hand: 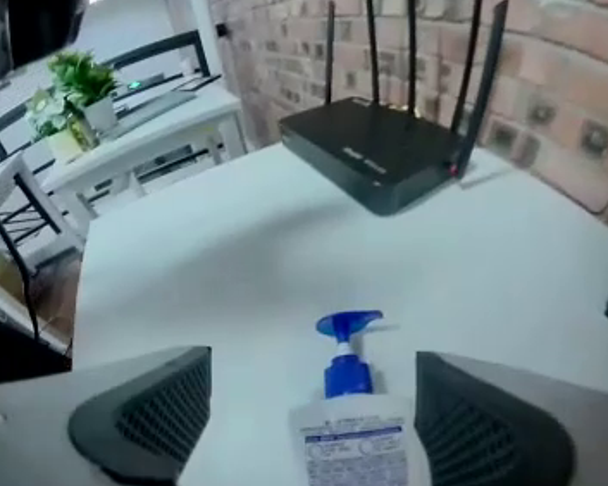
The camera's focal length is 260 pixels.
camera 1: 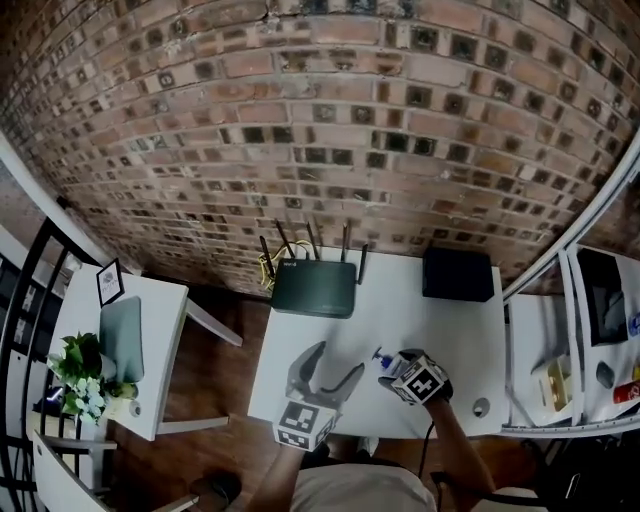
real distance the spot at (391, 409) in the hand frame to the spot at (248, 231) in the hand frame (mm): 220
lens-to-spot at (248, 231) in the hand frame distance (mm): 288
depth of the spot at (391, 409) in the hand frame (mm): 131
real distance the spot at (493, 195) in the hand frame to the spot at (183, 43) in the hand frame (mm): 1639
